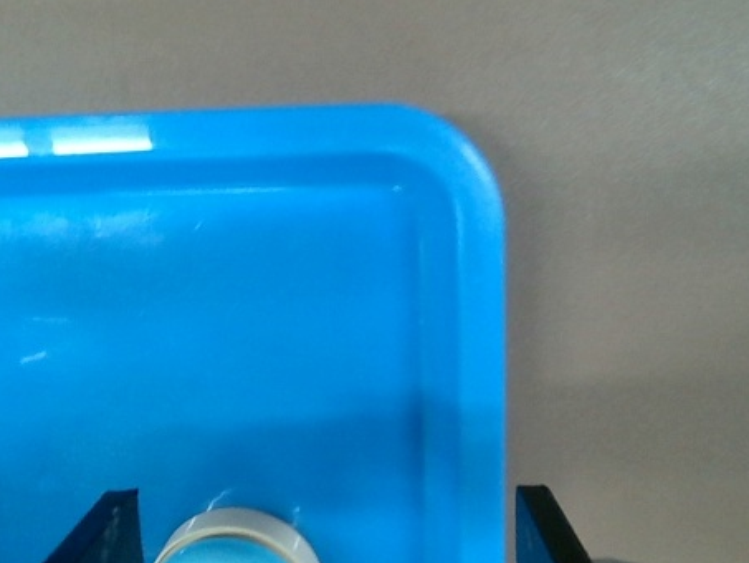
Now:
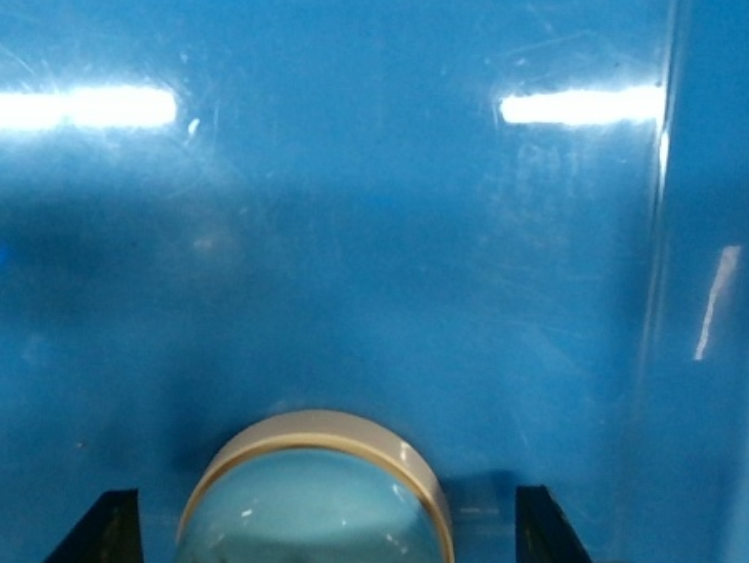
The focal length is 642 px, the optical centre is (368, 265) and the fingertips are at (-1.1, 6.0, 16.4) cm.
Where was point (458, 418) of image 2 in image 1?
[332, 517]
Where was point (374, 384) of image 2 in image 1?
[280, 492]
